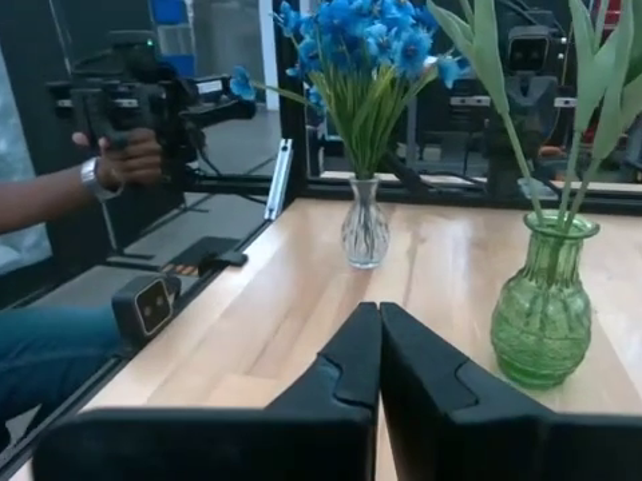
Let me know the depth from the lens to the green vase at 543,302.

305 millimetres.

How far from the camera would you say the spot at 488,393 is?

61 millimetres.

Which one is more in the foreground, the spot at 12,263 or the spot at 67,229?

The spot at 12,263.

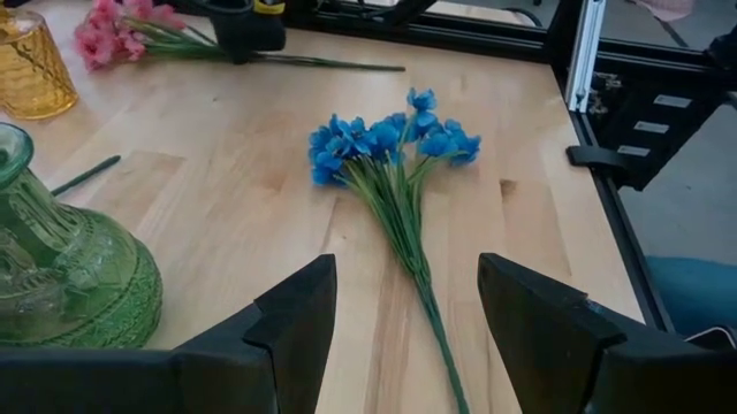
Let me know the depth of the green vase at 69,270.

164 millimetres.

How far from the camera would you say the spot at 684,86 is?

501 millimetres.

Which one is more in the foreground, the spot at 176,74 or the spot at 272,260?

The spot at 272,260.

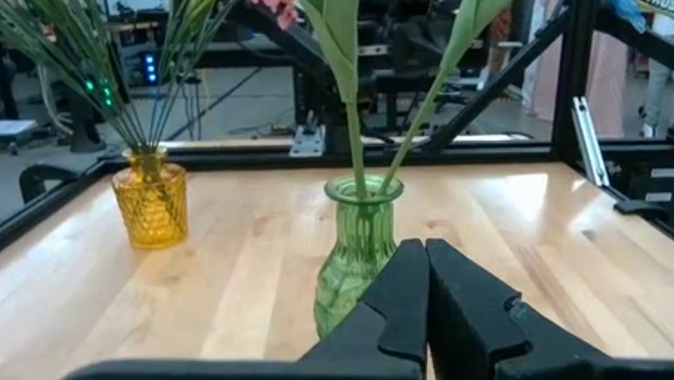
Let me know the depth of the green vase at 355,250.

313 millimetres.

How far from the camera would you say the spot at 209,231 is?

580 millimetres.

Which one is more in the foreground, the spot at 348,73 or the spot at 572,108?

The spot at 348,73.

